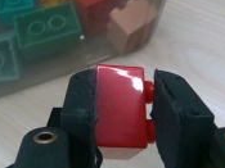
How much depth separates the red brick at pixel (x=121, y=109) from the spot at pixel (x=26, y=4)?
The depth gap between the red brick at pixel (x=121, y=109) and the farther spot at pixel (x=26, y=4) is 31 millimetres.

What's the camera depth reading for the spot at pixel (x=10, y=3)?
The distance from the camera to the spot at pixel (x=10, y=3) is 127 millimetres.

Give me the depth of the spot at pixel (x=68, y=55).
Measured from the camera, the spot at pixel (x=68, y=55) is 197 millimetres away.

How far away does the spot at pixel (x=194, y=69) sit from the point where this was shot?
From the viewpoint of this photo, the spot at pixel (x=194, y=69) is 224 millimetres away.

The spot at pixel (x=73, y=71) is how far from the camera?
In this image, the depth of the spot at pixel (x=73, y=71) is roughly 222 millimetres.

